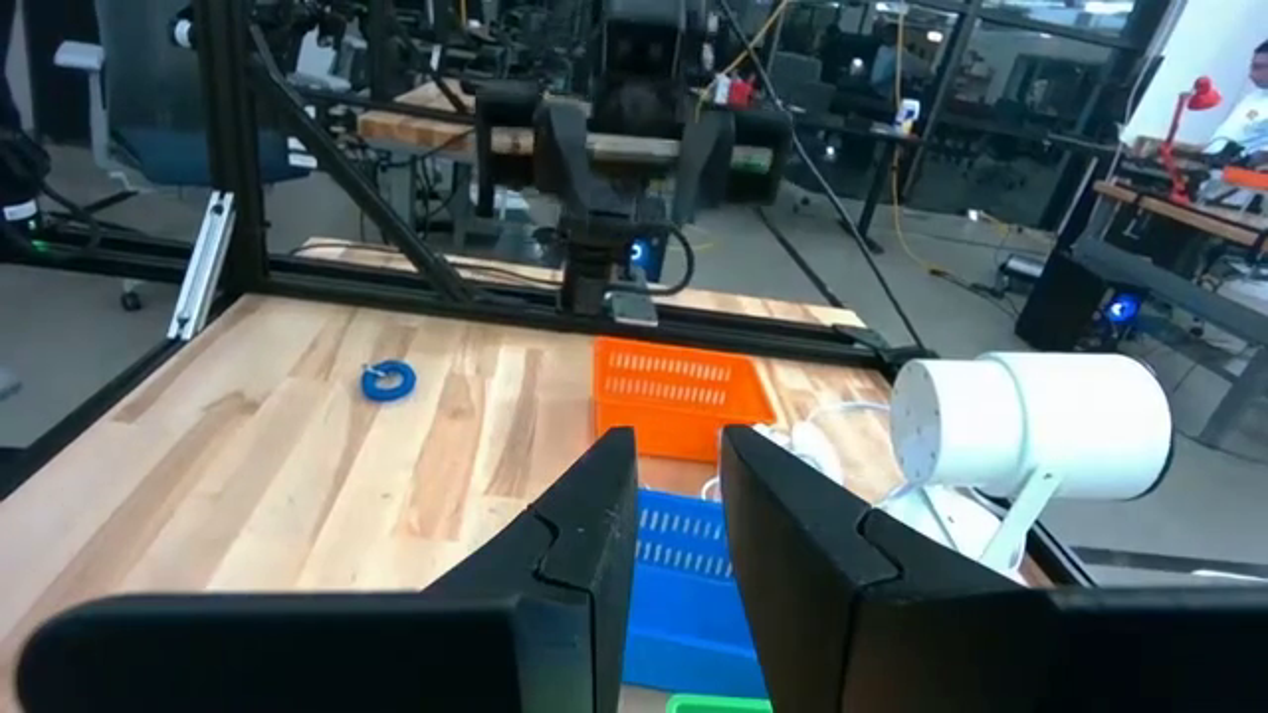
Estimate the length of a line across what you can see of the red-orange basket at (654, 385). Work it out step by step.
Physical size ~ 16.2 cm
Edges: (593, 392), (772, 413)
Size in pixels = sqrt((772 - 593)**2 + (413 - 392)**2) = 180 px
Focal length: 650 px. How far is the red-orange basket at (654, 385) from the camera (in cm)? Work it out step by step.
Depth = focal length * physical size / size in pixels = 650 * 16.2 / 180 = 58.5 cm
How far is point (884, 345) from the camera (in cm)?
80.9
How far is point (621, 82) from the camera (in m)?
0.381
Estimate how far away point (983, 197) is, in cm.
424.4
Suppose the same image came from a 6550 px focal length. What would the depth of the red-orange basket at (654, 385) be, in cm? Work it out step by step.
Depth = focal length * physical size / size in pixels = 6550 * 16.2 / 180 = 589.5 cm
